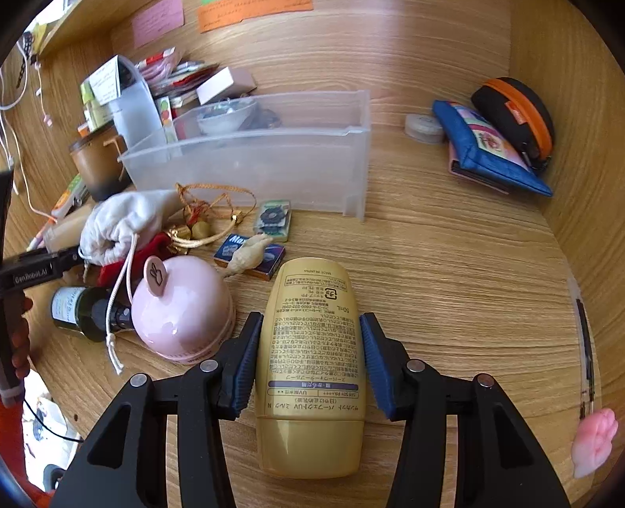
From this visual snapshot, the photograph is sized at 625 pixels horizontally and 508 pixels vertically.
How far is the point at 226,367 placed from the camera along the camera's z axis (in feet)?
0.24

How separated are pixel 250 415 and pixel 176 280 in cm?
7.9

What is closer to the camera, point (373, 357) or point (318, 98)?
point (373, 357)

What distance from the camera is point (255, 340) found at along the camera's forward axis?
0.301 feet

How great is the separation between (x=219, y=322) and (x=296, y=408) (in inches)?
2.55

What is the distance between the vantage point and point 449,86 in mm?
271

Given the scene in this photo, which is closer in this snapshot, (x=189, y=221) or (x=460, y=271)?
(x=460, y=271)

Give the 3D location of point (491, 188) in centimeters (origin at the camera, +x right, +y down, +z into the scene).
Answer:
(21.3, -7.9, 22.5)

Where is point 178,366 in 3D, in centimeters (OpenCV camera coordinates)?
(-8.0, 6.6, 11.8)

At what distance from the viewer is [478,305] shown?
13.2 cm

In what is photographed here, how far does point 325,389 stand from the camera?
3.05 inches

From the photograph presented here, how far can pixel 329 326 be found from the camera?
0.09m

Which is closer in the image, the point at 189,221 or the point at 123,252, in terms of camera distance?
the point at 123,252

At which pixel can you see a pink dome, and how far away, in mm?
(179, 308), 104 mm

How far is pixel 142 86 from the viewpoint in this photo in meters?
0.24

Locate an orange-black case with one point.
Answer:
(516, 115)

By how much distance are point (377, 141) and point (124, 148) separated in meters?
0.36

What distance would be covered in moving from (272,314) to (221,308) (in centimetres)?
3.8

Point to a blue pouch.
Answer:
(488,150)

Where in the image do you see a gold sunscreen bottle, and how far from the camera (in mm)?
[310,364], 82 mm

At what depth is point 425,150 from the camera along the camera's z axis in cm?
29.0
